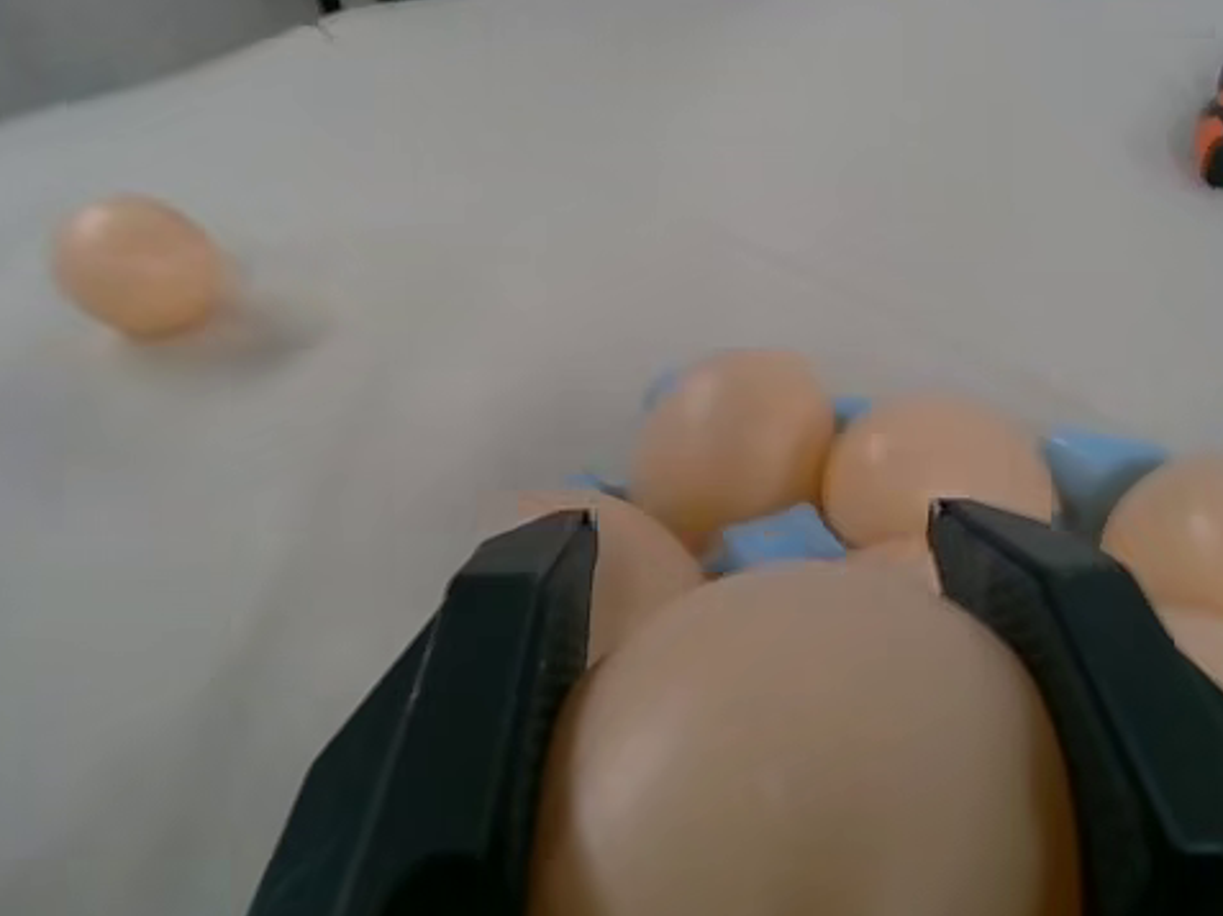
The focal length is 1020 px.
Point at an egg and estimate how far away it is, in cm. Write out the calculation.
Position in the image: (806, 894)
Endpoints: (537, 833), (1073, 833)
Size in pixels = 1073 - 537 = 536 px
Real size ≈ 3.6 cm
Depth = focal length * real size / size in pixels = 1020 * 3.6 / 536 = 6.9 cm
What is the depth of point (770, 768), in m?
0.065
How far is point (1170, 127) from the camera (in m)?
0.406
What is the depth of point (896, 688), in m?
0.069
